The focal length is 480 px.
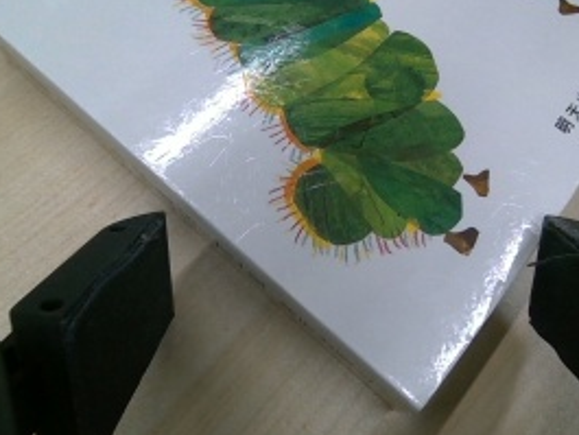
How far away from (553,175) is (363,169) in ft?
0.128

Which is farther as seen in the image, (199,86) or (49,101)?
(49,101)

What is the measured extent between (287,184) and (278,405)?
0.153ft

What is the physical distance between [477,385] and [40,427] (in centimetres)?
8.4

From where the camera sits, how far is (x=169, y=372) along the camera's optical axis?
0.101 m

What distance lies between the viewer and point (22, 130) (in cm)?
11.9

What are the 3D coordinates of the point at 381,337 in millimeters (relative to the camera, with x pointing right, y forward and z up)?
(18, 91, -23)

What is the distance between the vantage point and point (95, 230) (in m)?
0.111

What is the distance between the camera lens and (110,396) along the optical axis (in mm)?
70

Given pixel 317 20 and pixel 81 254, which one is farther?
pixel 317 20

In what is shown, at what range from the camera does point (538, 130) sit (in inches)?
3.79

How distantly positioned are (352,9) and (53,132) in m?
0.077

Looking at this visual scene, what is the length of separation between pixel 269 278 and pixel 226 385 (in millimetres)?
26

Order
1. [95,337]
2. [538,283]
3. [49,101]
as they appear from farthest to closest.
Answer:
[49,101] > [538,283] > [95,337]

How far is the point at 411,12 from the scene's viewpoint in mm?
105

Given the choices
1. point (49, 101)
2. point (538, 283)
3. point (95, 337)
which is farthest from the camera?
point (49, 101)

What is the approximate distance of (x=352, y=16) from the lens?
0.340 feet

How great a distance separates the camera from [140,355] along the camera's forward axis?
3.10 inches

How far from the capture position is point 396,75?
9.9cm

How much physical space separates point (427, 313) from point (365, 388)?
2.2cm

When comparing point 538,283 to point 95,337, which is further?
point 538,283

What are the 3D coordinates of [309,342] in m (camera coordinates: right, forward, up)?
(0.004, 0.104, -0.027)

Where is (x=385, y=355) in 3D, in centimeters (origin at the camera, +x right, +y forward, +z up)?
(1.9, 9.0, -2.7)
